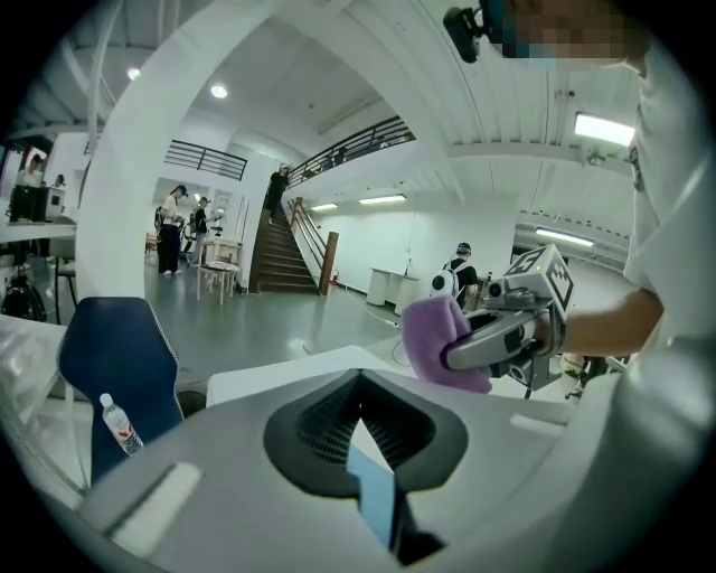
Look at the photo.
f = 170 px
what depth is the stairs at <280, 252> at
11.7 ft
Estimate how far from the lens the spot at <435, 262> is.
9.8 ft
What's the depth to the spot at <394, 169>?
8.1 ft
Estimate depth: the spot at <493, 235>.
7.8 ft
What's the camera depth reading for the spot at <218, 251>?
7.1 ft
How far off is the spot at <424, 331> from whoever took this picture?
0.5 ft
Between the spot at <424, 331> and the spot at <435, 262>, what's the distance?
10.5 ft
